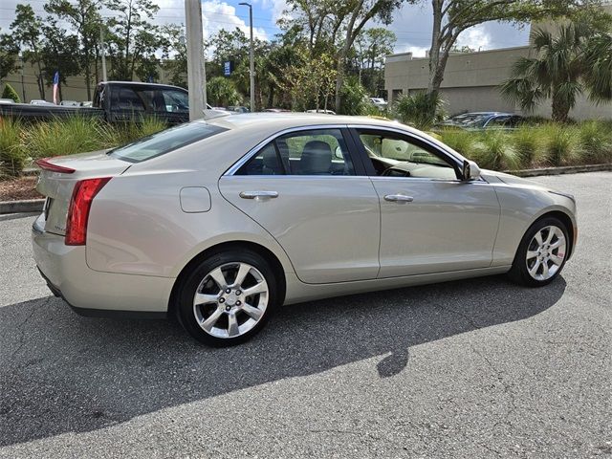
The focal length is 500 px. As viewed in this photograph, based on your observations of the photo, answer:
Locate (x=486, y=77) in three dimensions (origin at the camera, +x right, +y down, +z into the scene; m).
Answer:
(11.42, -9.60, 31.78)

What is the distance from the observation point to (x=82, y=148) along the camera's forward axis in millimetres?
8891

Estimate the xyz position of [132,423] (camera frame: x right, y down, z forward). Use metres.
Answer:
(-0.91, 1.02, 2.64)

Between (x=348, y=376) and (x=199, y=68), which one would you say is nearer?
(x=348, y=376)

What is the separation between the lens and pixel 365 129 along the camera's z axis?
3.93 m

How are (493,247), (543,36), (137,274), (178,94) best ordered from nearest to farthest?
1. (137,274)
2. (493,247)
3. (178,94)
4. (543,36)

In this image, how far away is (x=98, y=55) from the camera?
170ft

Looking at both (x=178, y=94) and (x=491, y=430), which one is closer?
(x=491, y=430)

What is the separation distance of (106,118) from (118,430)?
33.1 feet

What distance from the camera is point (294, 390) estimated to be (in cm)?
297

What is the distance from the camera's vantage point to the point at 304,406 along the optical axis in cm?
282

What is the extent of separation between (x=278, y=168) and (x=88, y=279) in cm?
143

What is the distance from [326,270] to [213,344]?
946mm

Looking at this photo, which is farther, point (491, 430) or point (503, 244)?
point (503, 244)

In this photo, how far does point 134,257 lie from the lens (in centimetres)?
306

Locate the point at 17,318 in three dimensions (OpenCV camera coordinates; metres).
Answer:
(-2.18, 0.68, 3.80)

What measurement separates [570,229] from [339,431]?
3.37 m

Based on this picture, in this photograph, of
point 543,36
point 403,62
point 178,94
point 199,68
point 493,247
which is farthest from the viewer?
point 403,62

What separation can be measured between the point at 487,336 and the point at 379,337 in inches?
32.2

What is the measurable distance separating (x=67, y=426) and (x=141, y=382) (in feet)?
1.62

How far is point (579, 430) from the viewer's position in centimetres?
267

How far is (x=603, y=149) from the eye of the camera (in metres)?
15.1

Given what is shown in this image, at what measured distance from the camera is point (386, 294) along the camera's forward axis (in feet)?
14.7
